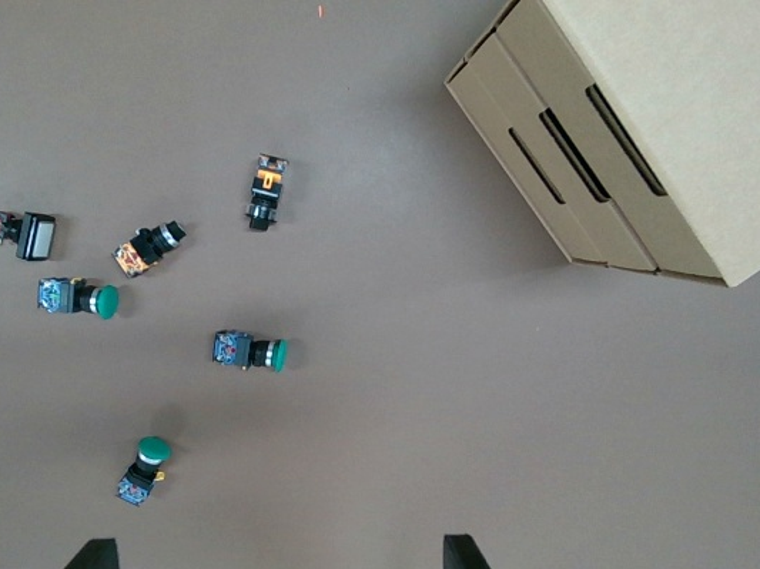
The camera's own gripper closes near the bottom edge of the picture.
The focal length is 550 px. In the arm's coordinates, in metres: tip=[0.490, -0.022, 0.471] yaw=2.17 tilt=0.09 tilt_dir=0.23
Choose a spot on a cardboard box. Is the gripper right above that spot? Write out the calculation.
Cardboard box: pixel (620, 113)
Where the gripper would land: (318, 314)
Error right in the image ≈ 0.199 m
Error up in the image ≈ 0.163 m
Image right, in the arm's axes = (cos(yaw), sin(yaw)) = (cos(2.17), sin(2.17)) = (-0.564, 0.826)
Image up, in the arm's axes = (-sin(yaw), cos(yaw)) = (-0.826, -0.564)
Move = error right × image right + error up × image up = 0.199 × (-0.564, 0.826) + 0.163 × (-0.826, -0.564) = (-0.247, 0.072) m
Target = tip + move = (0.490, -0.022) + (-0.247, 0.072) = (0.243, 0.050) m
Distance to move = √((-0.247)² + 0.072²) = 0.257 m
Lined up (within 0.02 m)? 0.257 ≥ 0.02, so no
